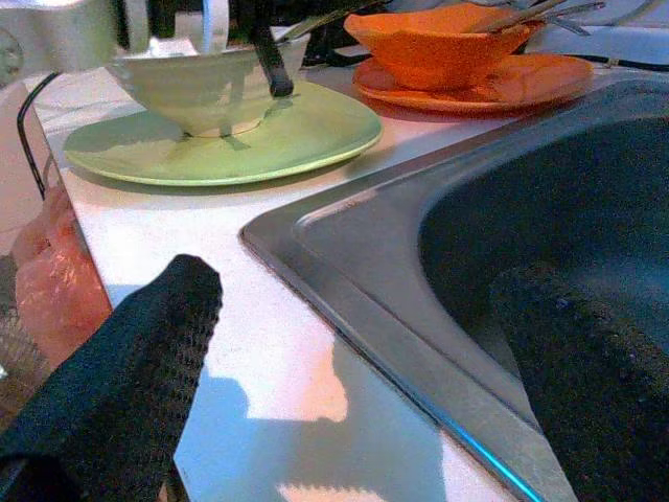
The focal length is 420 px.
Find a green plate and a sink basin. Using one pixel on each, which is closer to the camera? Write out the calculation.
Green plate: at (319, 128), depth ≈ 32.6 cm
Sink basin: at (395, 251), depth ≈ 20.1 cm
Depths: 20.1 < 32.6
Answer: sink basin
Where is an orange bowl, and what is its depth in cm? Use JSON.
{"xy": [425, 47], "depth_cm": 34.7}
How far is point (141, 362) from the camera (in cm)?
6.5
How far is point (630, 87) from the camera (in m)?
0.38
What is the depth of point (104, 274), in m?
0.20
